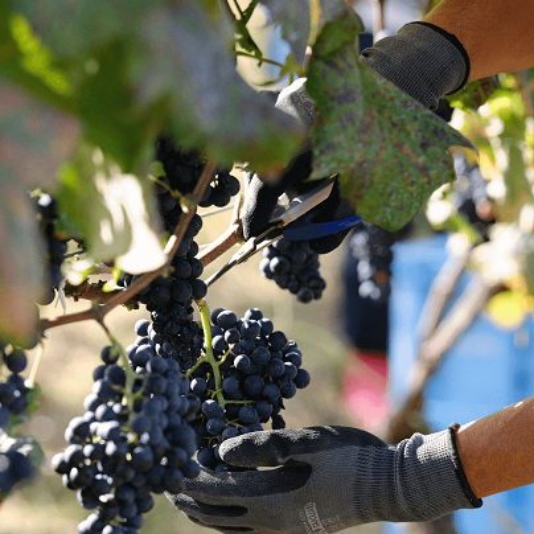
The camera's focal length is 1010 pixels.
In this picture, how far from the camera is the gray work glove at (325, 484)?
Answer: around 804 millimetres
How wide should I open the fingers to get around the gray work glove at (325, 484)?
Answer: around 83 millimetres
Can I get the width of the glove cuff at (413, 480)?
Answer: around 66 millimetres
